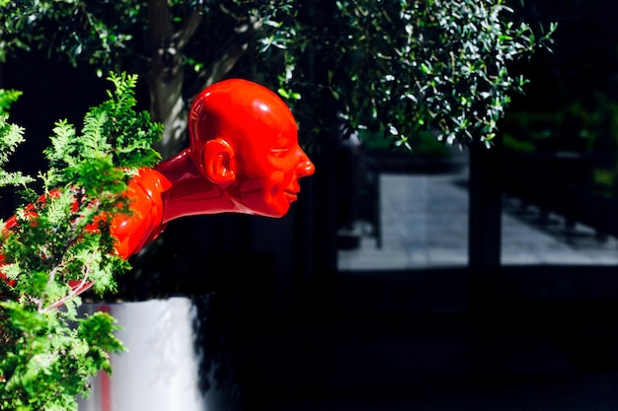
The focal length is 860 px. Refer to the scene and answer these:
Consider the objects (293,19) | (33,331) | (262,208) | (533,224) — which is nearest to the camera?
(33,331)

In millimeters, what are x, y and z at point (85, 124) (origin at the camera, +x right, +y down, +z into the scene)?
(-746, -270, 2857)

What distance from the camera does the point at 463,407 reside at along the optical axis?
5.51 m

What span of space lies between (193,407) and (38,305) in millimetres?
1558

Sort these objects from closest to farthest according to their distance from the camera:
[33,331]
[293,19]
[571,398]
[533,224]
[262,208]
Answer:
[33,331]
[262,208]
[293,19]
[571,398]
[533,224]

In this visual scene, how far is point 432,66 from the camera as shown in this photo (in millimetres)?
4332

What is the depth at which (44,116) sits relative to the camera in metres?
5.48

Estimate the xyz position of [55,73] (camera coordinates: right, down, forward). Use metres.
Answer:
(-1.71, -0.90, 5.80)

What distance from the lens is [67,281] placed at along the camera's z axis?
2.91 m

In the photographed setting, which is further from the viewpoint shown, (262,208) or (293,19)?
(293,19)

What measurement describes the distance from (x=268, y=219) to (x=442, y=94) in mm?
3112

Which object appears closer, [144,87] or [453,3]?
[453,3]

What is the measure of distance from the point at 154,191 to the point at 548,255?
5.14m

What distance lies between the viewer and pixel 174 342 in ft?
13.5

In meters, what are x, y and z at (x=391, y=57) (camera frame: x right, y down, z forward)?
(0.43, -0.76, 4.42)

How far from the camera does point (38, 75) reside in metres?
5.85

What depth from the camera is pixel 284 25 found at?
4332 millimetres

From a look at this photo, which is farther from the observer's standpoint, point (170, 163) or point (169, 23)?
point (169, 23)

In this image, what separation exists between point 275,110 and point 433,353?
11.9 ft

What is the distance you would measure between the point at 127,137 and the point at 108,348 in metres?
0.71

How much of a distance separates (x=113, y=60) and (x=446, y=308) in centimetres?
409

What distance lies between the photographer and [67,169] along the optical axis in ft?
9.03

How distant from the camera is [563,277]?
25.5ft
